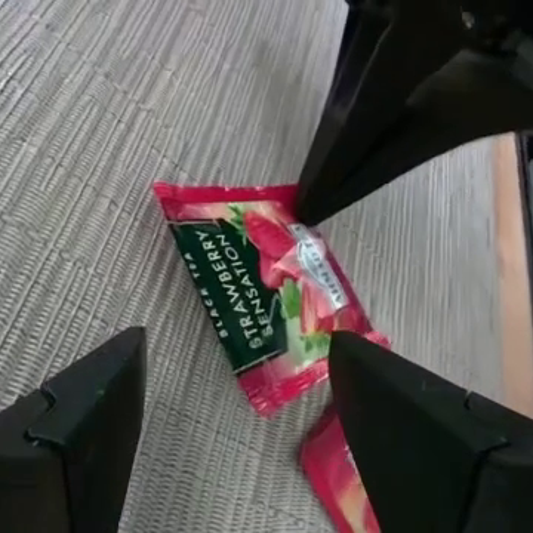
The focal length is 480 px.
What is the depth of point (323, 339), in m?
0.157
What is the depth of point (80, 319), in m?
0.117
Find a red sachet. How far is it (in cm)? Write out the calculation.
Position in the image: (271, 283)
Edges: (229, 188), (317, 381)
Apparent size = sqrt((317 - 229)^2 + (381 - 188)^2) = 212 px
True size ≈ 6.8 cm
Distance = focal length * true size / apparent size = 480 * 6.8 / 212 = 15.4 cm
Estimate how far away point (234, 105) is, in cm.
17.4
